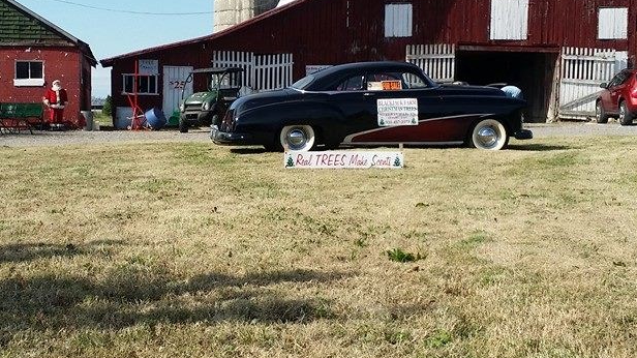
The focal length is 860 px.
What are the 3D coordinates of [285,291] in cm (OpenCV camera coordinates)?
(-19, 64, 494)

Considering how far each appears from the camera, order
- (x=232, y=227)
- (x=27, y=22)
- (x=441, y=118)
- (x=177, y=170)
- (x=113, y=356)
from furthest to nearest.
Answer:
(x=27, y=22) → (x=441, y=118) → (x=177, y=170) → (x=232, y=227) → (x=113, y=356)

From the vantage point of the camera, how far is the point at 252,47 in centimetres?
2722

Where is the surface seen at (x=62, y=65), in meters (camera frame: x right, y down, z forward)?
(-7.90, -3.50, 26.05)

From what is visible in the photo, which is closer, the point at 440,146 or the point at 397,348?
the point at 397,348

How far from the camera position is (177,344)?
156 inches

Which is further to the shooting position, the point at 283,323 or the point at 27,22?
the point at 27,22

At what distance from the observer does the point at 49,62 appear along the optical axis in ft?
85.3

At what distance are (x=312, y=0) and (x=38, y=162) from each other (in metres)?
15.8

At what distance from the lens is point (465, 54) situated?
31.3 m

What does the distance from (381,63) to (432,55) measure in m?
13.7

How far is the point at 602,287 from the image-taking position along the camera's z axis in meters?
5.17

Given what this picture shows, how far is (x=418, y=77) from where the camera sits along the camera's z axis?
46.7 ft

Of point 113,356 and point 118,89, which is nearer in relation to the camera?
point 113,356

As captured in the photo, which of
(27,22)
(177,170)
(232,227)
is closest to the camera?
(232,227)

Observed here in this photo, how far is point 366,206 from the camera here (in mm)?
8298

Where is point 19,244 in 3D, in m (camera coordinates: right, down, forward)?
(-2.23, 0.49, 6.31)

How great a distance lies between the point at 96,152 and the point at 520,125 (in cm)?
719

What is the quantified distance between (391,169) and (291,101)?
9.85 feet

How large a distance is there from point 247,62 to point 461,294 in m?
22.9

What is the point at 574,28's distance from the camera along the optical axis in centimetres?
2817

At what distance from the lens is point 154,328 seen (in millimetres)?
4198

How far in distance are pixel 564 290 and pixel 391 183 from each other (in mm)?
5000
